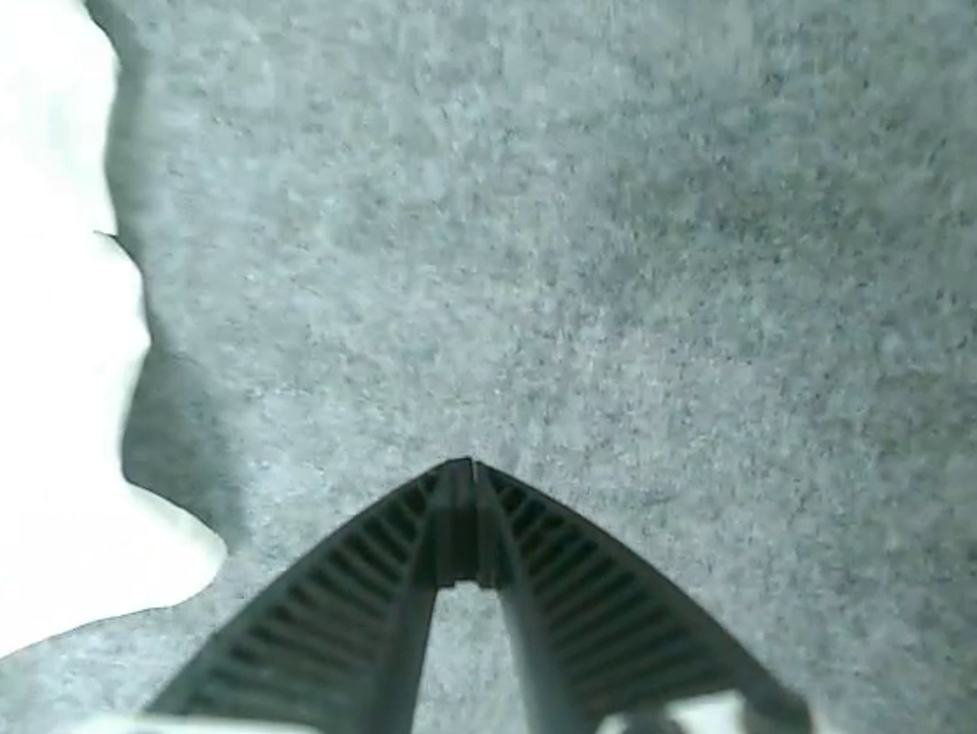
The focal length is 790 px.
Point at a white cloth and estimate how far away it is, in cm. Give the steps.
Pixel: (35, 311)
Edge pixels: (94, 21), (94, 620)
Size in pixels = 620 - 21 = 599 px
Actual size: about 16.4 cm
Distance from the camera = focal length * actual size / size in pixels = 790 * 16.4 / 599 = 21.6 cm
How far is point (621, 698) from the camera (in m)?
0.08
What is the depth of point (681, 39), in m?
0.21
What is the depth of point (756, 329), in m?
0.22
